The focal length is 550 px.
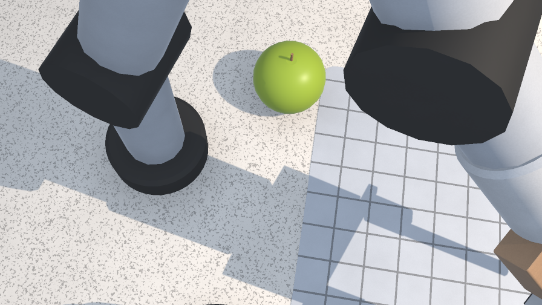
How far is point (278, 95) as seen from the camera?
507 mm

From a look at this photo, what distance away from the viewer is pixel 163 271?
0.495m

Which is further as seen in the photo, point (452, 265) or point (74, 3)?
point (74, 3)

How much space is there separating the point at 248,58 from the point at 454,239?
0.275 m

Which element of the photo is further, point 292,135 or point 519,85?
point 292,135

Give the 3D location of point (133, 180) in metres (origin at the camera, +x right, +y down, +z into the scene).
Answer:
(-0.124, 0.025, 0.491)

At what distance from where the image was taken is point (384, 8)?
20.4 centimetres

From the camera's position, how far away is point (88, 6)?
0.273m

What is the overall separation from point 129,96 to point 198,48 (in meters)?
0.256

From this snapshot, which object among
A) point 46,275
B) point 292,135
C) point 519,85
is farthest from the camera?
point 292,135

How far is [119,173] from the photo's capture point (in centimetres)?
49.4

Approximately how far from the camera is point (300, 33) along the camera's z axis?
0.591 m

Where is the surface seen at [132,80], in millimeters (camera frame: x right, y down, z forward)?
(-86, -44, 338)

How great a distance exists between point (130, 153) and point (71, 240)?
0.099m

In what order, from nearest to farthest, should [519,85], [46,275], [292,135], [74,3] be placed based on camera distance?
[519,85] → [46,275] → [292,135] → [74,3]

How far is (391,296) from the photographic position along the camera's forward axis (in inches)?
19.37

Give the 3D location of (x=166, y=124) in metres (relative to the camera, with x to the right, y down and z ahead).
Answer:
(-0.084, -0.023, 0.437)

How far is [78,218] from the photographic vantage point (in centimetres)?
51.0

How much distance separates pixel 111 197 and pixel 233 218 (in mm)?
118

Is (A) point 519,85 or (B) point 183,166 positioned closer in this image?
(A) point 519,85

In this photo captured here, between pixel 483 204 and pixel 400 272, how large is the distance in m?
0.108

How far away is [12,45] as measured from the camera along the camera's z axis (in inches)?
22.65

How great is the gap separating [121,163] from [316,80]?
19.4 centimetres
